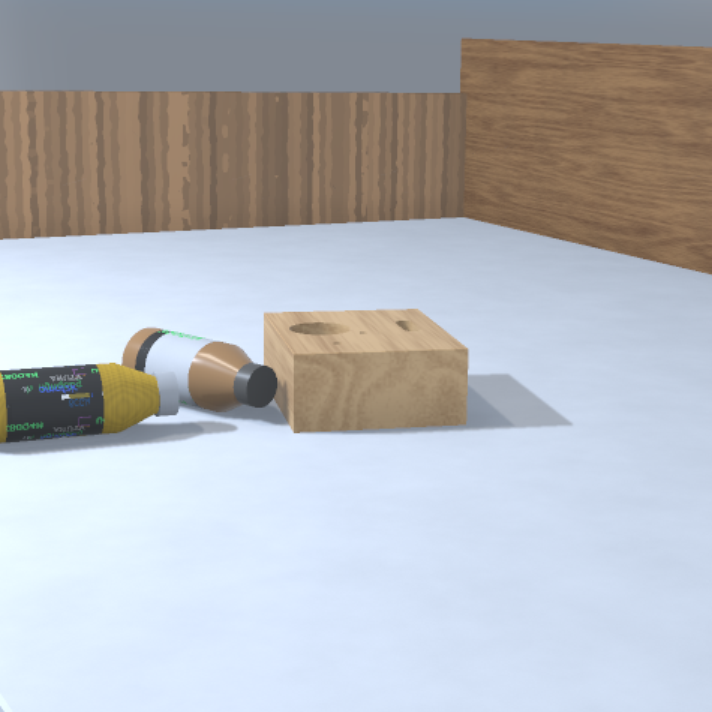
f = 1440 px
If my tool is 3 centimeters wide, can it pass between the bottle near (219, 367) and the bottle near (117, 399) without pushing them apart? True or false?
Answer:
False.
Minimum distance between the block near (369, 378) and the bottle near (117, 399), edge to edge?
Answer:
8 centimeters.
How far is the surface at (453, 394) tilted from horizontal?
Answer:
90 deg.
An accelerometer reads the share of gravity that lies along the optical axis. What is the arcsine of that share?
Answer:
13 deg.
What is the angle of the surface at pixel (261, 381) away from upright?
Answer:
0 deg.
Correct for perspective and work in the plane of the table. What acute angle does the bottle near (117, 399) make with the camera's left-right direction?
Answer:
21 deg.
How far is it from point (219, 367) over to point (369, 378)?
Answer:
11 centimeters.
